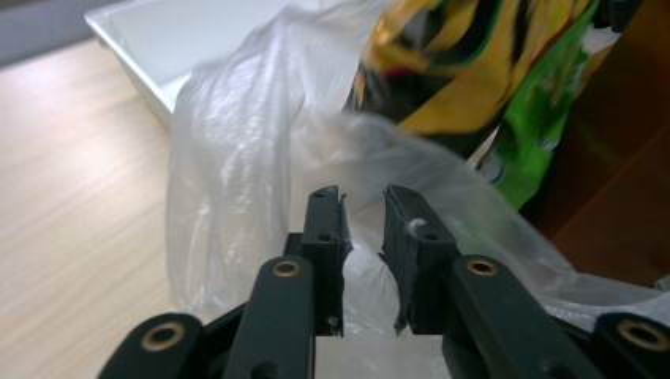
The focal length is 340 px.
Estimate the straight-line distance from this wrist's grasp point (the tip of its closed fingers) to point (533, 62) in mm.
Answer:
80

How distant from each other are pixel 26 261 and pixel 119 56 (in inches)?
6.53

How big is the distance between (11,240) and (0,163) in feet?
0.309

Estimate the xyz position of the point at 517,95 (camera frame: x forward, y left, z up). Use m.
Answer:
(0.123, -0.066, 0.034)

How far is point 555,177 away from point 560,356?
0.117 m

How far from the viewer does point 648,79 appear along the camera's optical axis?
10.7 cm

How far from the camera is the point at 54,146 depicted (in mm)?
315

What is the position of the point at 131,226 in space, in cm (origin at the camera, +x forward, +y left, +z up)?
(26.2, 15.6, -2.8)

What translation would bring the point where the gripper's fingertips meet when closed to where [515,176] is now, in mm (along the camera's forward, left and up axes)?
(19, -61, 13)

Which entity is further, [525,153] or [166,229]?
[166,229]

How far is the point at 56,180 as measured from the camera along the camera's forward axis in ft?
0.951

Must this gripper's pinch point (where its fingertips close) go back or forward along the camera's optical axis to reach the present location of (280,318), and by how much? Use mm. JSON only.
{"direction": "back", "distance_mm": 56}

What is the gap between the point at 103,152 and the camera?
12.23 inches

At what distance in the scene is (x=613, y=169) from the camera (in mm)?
112

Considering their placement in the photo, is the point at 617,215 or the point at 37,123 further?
the point at 37,123

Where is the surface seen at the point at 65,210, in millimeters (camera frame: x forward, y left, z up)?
(271, 215, -17)

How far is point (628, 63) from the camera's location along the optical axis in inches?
4.62

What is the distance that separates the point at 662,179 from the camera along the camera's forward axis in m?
0.106

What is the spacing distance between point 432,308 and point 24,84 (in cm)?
49.0

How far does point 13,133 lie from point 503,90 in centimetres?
42.1

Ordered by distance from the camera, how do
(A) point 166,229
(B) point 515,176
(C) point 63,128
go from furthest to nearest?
1. (C) point 63,128
2. (A) point 166,229
3. (B) point 515,176

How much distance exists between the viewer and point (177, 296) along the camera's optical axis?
22.2 centimetres

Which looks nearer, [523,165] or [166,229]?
[523,165]

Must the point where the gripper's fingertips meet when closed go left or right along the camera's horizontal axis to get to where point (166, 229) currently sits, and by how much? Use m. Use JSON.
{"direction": "left", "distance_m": 0.129}

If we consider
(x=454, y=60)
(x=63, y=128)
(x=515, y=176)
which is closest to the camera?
(x=454, y=60)

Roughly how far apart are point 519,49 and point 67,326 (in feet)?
0.941

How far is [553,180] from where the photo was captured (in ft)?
0.474
